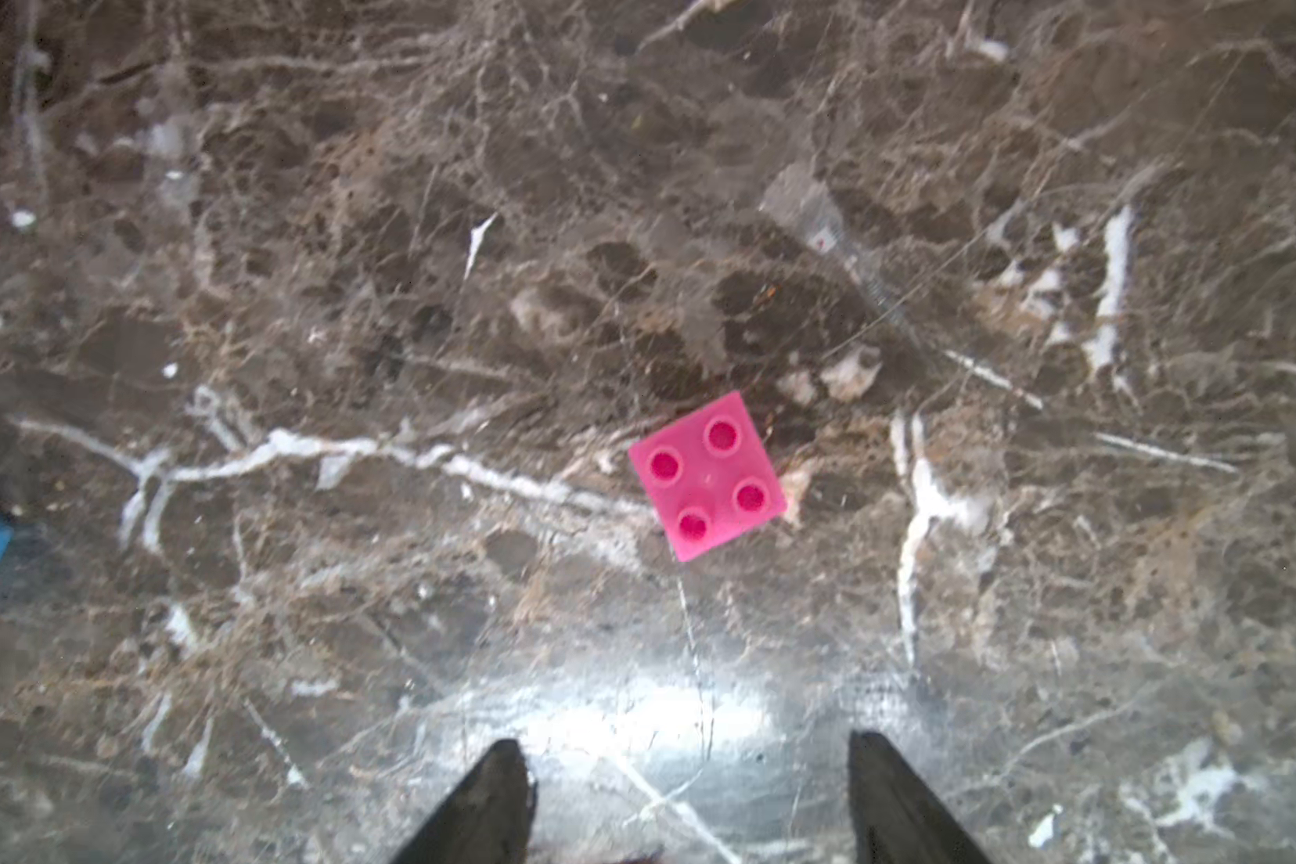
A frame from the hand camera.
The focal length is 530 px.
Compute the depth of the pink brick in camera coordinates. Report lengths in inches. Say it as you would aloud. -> Five inches
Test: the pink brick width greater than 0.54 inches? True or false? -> True
